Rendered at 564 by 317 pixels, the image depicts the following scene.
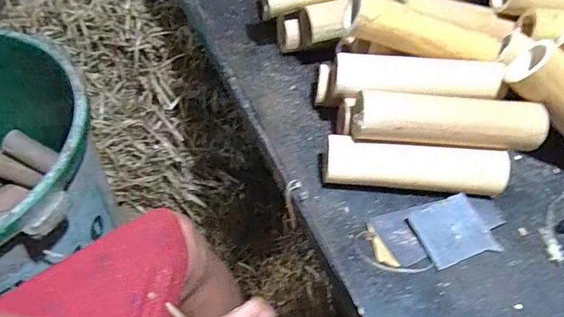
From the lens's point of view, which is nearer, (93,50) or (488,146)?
(488,146)

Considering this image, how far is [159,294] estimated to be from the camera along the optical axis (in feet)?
1.598

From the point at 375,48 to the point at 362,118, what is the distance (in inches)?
4.53

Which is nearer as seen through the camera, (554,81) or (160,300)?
(554,81)

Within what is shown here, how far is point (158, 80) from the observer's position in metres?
0.965

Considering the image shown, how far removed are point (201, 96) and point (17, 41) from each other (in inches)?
14.14

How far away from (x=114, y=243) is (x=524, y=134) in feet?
1.446

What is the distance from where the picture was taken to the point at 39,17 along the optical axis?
1010 mm

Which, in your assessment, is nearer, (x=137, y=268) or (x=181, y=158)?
(x=137, y=268)

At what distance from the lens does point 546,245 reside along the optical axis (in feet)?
1.445

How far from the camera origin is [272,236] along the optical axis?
956 millimetres

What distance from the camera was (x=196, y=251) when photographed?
0.560 meters

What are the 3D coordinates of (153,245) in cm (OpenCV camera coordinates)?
(-14.6, 10.0, 50.4)

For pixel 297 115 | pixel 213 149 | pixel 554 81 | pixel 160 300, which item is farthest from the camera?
pixel 213 149

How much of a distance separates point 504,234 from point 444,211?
0.062 m

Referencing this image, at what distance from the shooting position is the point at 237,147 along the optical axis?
1005 millimetres

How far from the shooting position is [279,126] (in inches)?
21.32

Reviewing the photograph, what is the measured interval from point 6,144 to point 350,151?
72.3cm

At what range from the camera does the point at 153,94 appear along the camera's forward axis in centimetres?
100.0

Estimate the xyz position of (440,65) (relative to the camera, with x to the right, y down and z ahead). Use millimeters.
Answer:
(173, -101, 502)

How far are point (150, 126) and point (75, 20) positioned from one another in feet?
0.890

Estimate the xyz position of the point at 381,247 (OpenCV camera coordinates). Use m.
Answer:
(0.094, 0.085, 0.427)

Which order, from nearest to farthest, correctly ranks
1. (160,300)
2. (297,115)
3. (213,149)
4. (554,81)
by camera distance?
(554,81) → (160,300) → (297,115) → (213,149)
